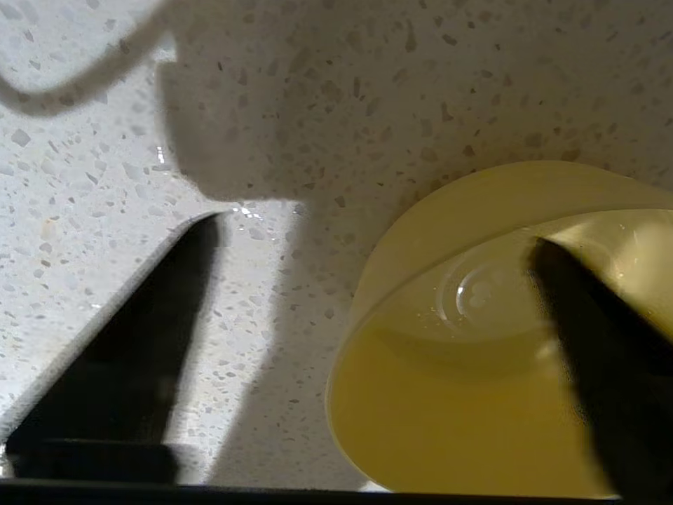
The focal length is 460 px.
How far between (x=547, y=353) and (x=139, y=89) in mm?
162

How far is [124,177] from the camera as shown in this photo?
14.0cm

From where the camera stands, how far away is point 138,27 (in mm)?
118

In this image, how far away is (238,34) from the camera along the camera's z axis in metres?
0.119

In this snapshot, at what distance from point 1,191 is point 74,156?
2.9cm

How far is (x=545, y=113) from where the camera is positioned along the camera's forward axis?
12.9 centimetres

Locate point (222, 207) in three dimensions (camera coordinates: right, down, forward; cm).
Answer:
(-3.6, -1.4, 14.4)

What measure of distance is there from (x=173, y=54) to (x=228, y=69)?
0.015 meters

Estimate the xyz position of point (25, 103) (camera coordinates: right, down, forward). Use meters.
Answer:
(-0.088, -0.042, 0.128)

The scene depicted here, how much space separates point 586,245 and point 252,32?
0.120 metres

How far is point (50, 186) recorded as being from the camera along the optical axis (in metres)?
0.141

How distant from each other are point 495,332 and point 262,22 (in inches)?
5.09

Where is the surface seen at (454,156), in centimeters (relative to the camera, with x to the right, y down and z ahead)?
(3.5, -2.9, 13.6)

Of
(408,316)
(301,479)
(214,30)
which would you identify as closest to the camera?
(214,30)

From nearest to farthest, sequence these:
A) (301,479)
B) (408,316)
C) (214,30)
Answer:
(214,30) < (408,316) < (301,479)

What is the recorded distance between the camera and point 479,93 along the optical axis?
0.126 meters

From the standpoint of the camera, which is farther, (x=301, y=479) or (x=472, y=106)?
(x=301, y=479)

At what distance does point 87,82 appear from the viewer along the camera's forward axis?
0.125 m

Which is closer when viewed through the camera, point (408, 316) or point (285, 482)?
point (408, 316)

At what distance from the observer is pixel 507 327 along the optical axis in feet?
0.551

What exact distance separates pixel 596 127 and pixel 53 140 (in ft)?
0.522

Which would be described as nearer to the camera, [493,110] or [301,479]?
[493,110]

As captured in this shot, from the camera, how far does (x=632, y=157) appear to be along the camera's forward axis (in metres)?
0.135
